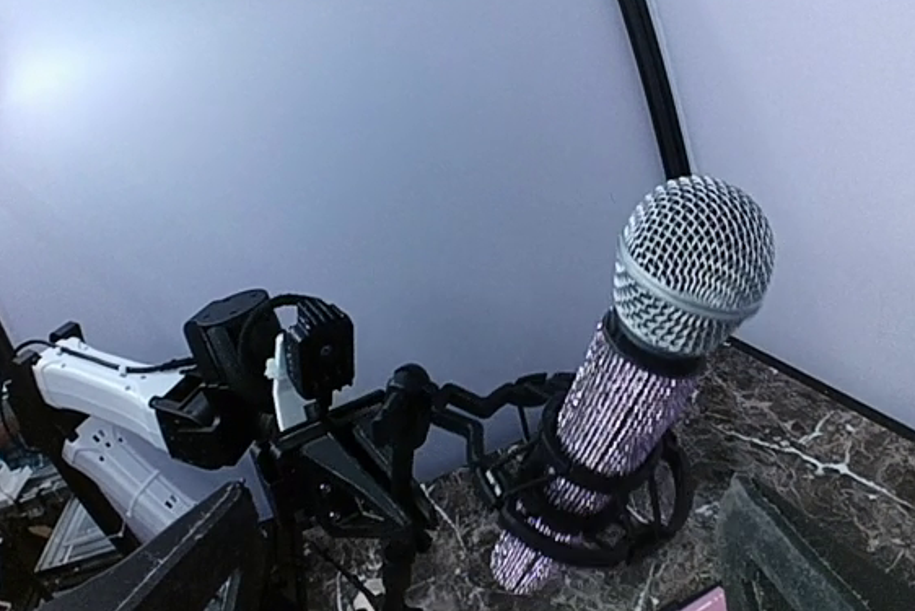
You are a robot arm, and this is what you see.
Depth-wise, along the approach, the microphone lies in front of the fingers by 7.8 cm.
To be in line with the microphone, the fingertips should slide 5.9 cm right.
In the wrist camera frame, the gripper points at the microphone by going up.
